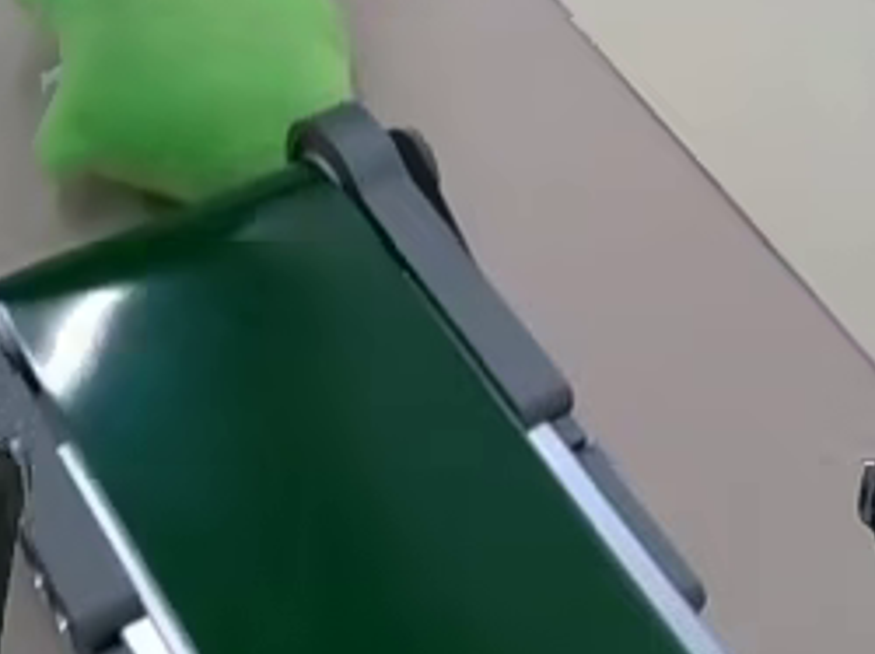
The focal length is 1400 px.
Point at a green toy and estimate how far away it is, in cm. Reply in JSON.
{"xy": [197, 26], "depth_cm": 34.7}
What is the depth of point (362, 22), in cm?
42.1
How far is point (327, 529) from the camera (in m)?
0.26
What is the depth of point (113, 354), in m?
0.27
